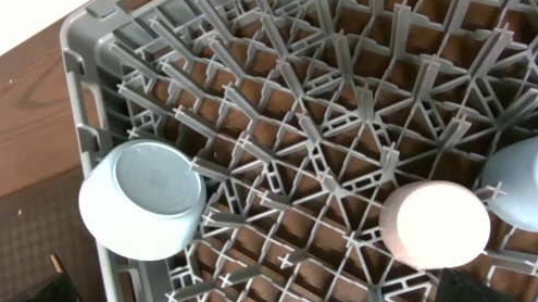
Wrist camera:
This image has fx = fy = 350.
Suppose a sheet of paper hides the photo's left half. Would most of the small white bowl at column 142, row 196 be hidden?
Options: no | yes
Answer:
yes
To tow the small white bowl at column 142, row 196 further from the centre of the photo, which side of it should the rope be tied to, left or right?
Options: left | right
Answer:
left
